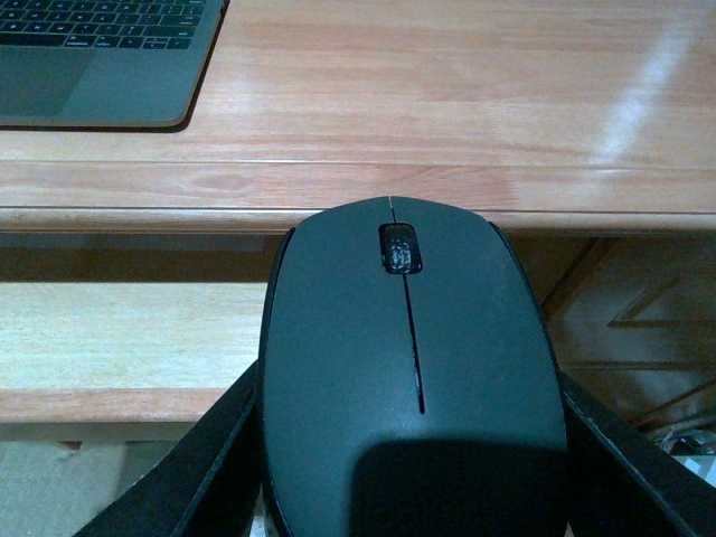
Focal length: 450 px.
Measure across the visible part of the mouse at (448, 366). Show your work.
Actual span ≈ 5.4 cm
Endpoints: (258, 366), (555, 366)
Apparent span = 555 - 258 = 297 px
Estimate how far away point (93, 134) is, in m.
0.253
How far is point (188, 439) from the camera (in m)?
0.072
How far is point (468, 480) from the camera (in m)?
0.070
